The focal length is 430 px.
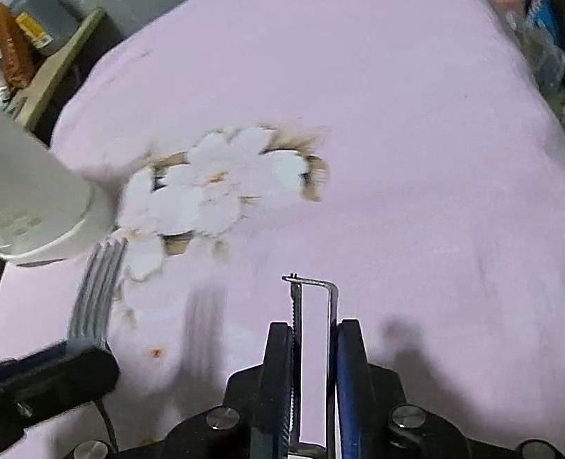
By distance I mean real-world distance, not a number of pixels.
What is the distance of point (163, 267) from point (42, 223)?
0.125 meters

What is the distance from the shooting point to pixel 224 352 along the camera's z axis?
0.194 m

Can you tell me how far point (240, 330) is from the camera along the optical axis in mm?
196

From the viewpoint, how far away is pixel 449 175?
18.6cm

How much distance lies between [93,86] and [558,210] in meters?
0.489

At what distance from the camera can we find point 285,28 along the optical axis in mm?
324

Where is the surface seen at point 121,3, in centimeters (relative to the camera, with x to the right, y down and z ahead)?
(-34.2, -46.9, 76.1)

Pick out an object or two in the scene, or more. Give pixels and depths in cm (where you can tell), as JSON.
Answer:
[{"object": "fork", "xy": [99, 286], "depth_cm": 16.5}, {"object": "thin metal peeler", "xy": [315, 384]}, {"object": "holder", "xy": [19, 196], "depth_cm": 26.3}, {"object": "cloth", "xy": [409, 105], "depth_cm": 22.2}]

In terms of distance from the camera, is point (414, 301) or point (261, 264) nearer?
point (414, 301)

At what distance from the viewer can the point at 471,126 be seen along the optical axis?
0.636ft

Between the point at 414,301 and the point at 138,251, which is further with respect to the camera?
the point at 138,251

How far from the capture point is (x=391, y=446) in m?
0.073

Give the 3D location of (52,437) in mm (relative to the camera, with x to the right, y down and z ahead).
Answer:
(-154, 137, 229)

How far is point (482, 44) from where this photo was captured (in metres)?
0.218

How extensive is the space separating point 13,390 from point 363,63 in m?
0.258

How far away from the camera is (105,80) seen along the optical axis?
44.4cm

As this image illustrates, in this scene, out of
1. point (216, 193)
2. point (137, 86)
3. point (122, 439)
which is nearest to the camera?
point (122, 439)

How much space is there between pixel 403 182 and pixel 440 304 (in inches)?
2.60
